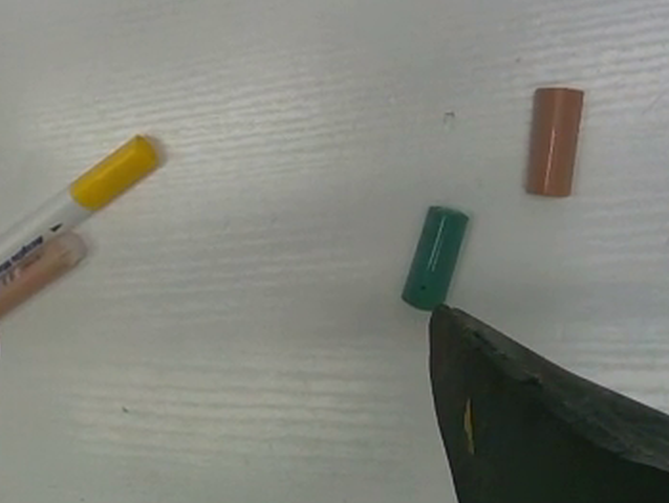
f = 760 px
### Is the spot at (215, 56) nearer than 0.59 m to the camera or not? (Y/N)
Y

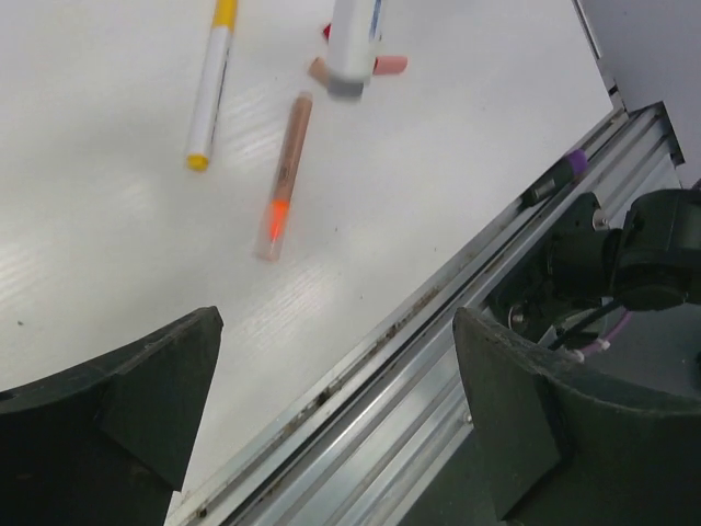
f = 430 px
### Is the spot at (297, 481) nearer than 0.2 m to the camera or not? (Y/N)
N

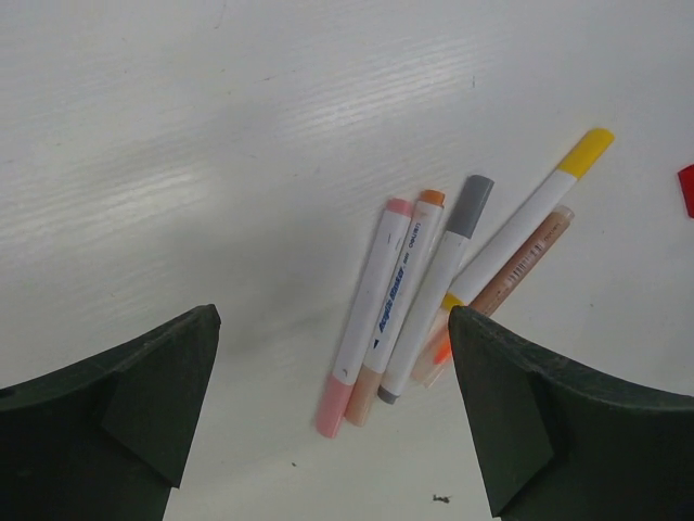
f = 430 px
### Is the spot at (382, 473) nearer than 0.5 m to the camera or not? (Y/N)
Y

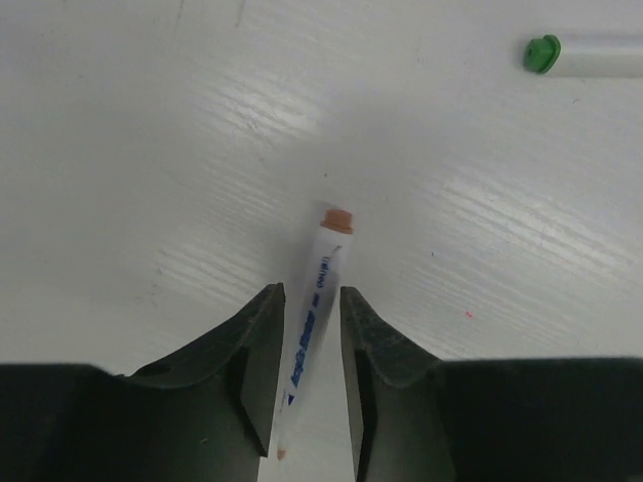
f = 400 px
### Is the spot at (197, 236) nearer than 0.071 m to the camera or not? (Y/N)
N

